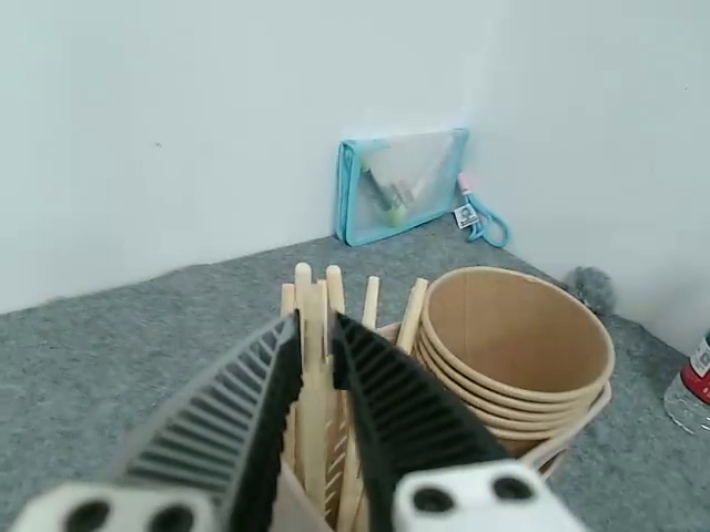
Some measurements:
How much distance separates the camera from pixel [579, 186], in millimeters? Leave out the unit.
552
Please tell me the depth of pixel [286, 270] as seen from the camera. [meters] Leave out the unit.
0.510
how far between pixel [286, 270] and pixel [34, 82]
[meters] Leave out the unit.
0.263
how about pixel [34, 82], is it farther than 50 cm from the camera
nope
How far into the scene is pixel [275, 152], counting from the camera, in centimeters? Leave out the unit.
49.0
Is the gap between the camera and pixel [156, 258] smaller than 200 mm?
nope
